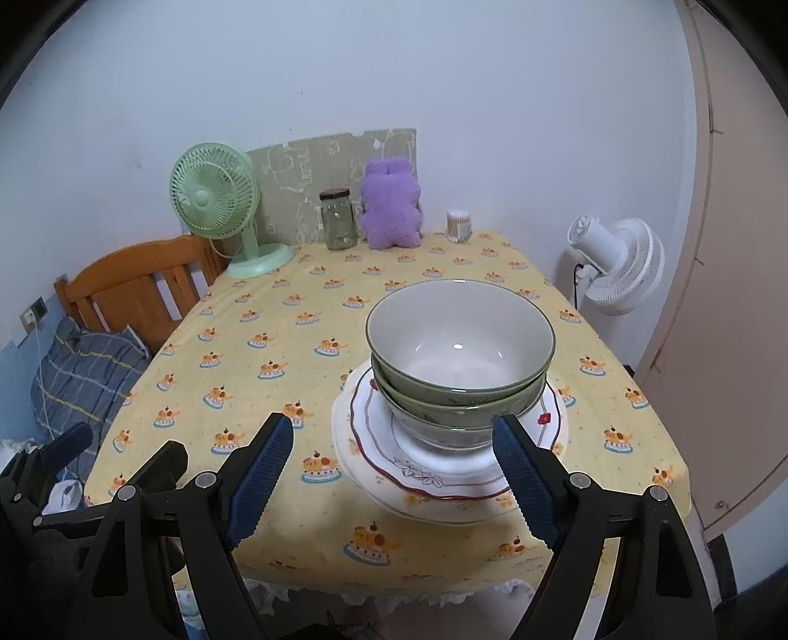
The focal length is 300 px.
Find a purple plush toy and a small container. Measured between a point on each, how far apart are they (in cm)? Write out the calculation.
Purple plush toy: at (389, 221), depth ≈ 62.8 cm
Small container: at (340, 232), depth ≈ 65.9 cm
Difference in the image plane ≈ 11.3 cm
Depth difference = 65.9 − 62.8 = 3.1 cm
Distance = √(difference in the image plane² + depth difference²) = √(11.3² + 3.1²) = 11.7 cm
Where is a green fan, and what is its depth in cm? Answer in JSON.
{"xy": [214, 194], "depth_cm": 45.8}
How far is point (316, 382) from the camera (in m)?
0.346
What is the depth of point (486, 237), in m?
0.703
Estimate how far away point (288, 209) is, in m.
0.703
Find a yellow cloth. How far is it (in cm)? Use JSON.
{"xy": [296, 547], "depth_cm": 19.1}
